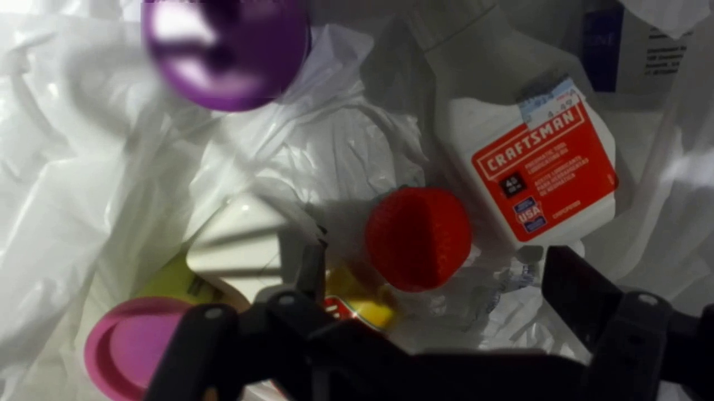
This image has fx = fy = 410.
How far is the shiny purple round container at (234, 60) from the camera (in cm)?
11.4
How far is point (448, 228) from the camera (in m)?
0.16
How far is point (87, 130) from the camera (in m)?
0.13
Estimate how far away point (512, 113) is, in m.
0.15
